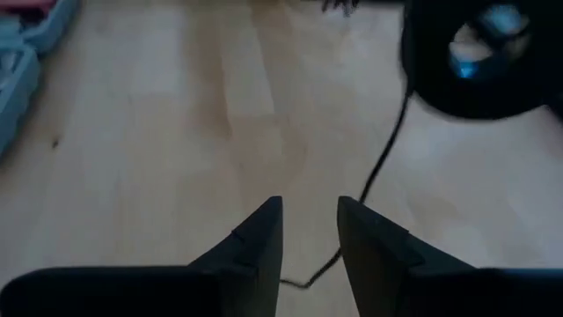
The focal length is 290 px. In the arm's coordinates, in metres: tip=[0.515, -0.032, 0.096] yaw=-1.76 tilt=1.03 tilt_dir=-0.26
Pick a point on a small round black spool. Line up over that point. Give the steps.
Small round black spool: pixel (499, 97)
Where the gripper would land: (284, 278)
Offset right in the image ~ 0.080 m
Offset up in the image ~ 0.044 m
Image right, in the arm's axes = (cos(yaw), sin(yaw)) = (cos(-1.76), sin(-1.76)) = (-0.188, -0.982)
Image up, in the arm's axes = (-sin(yaw), cos(yaw)) = (0.982, -0.188)
Move = offset right * image right + offset up * image up = 0.080 * (-0.188, -0.982) + 0.044 * (0.982, -0.188) = (0.028, -0.087) m
Goal = tip + move = (0.515, -0.032) + (0.028, -0.087) = (0.543, -0.119) m
Length of the move = sqrt(0.028**2 + (-0.087)**2) = 0.091 m
Lined up already (within 0.02 m)? 0.091 >= 0.02, so no
